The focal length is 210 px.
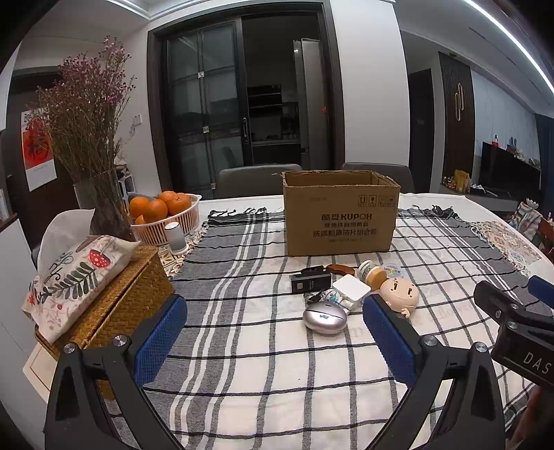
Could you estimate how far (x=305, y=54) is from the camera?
51.67 inches

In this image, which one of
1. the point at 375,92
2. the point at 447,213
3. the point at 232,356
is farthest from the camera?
the point at 375,92

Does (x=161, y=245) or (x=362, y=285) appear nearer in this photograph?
(x=362, y=285)

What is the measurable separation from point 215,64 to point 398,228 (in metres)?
1.774

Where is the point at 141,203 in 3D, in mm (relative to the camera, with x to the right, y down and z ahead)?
(-420, -101, 574)

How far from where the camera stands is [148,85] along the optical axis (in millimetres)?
1237

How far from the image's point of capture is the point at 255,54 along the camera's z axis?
169.1 centimetres

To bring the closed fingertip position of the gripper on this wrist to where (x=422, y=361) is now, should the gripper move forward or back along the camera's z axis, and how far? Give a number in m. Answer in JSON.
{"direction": "back", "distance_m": 0.078}

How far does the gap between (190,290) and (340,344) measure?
28.0 cm

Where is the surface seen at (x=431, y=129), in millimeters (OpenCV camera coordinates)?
(2291, -1546, 2189)

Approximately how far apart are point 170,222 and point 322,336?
45.9 centimetres

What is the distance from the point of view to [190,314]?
31.7cm

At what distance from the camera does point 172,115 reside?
58.37 inches

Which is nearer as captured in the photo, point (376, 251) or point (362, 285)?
point (362, 285)

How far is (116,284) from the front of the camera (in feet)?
0.808

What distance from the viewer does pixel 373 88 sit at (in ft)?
4.021

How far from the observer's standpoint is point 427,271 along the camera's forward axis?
353mm

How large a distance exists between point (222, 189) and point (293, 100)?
181.5 cm

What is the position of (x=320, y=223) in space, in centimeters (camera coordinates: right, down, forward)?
(8.8, -2.2, 40.1)

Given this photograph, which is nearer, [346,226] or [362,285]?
[362,285]

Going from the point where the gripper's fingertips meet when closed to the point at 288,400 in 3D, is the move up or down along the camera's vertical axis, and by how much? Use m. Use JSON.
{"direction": "down", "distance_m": 0.153}

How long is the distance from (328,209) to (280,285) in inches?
6.52

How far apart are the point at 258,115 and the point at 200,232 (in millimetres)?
2293

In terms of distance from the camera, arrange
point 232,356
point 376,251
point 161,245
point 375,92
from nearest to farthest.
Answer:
1. point 232,356
2. point 376,251
3. point 161,245
4. point 375,92

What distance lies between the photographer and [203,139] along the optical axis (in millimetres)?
1599

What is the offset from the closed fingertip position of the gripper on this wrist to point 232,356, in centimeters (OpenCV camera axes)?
(-5.7, 12.8, 11.9)

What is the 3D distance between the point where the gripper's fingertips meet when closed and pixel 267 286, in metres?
0.249
